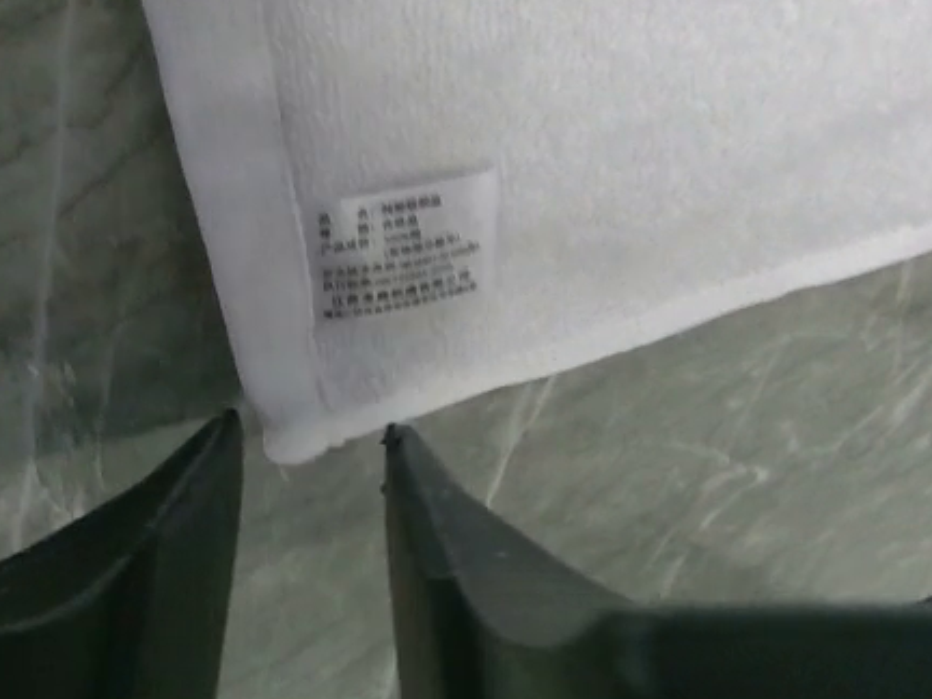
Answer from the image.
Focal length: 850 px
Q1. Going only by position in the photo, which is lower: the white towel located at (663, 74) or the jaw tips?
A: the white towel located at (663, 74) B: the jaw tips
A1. B

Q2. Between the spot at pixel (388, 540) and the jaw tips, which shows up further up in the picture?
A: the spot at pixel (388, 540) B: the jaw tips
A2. B

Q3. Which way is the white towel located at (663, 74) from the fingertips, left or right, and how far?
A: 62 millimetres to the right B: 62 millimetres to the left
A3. A

